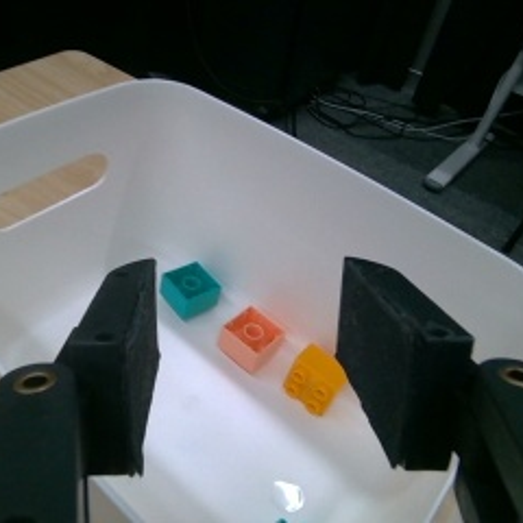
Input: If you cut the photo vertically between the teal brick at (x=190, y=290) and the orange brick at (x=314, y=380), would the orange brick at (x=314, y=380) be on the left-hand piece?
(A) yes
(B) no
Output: (B) no
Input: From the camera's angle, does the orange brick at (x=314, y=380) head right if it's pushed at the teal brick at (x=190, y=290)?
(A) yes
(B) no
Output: (B) no
